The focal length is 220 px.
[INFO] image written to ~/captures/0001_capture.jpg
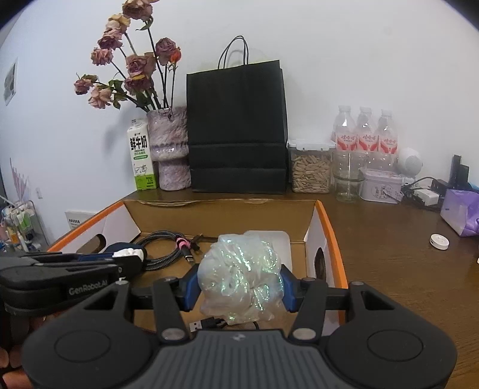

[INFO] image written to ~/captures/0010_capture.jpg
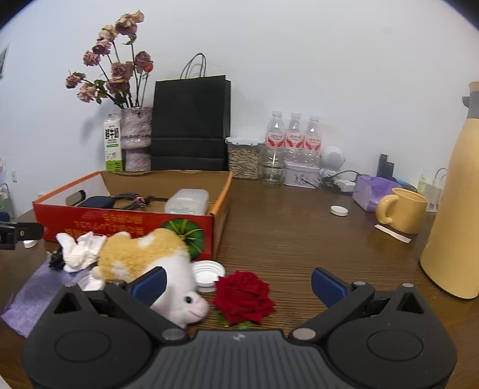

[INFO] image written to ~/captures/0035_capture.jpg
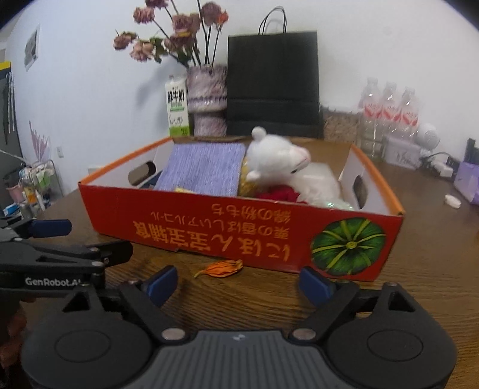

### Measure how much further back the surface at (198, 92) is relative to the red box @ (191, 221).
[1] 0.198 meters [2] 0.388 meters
2

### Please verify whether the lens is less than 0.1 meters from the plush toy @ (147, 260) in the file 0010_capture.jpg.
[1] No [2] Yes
1

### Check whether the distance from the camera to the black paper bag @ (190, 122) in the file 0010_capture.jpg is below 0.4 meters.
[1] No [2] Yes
1

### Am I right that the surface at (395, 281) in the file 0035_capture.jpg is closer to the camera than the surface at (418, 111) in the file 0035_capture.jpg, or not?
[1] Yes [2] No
1

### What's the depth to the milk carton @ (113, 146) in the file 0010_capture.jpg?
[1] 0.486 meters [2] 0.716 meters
2

